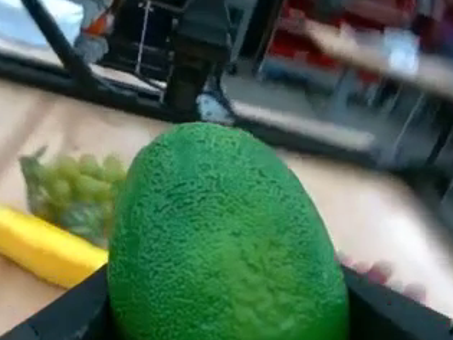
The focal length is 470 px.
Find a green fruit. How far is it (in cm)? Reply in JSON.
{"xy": [227, 296], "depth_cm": 7.5}
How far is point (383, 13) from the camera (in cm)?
407.8
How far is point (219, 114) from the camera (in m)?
0.705
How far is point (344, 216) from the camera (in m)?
0.582
